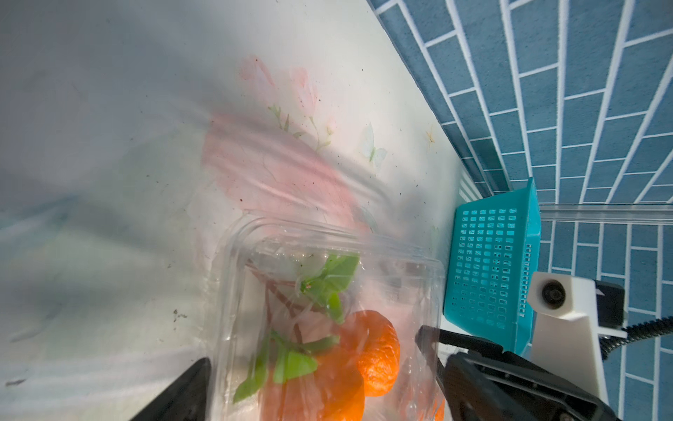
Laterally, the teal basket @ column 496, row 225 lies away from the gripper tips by twenty-seven centimetres right.
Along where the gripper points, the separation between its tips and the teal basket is twenty-seven centimetres.
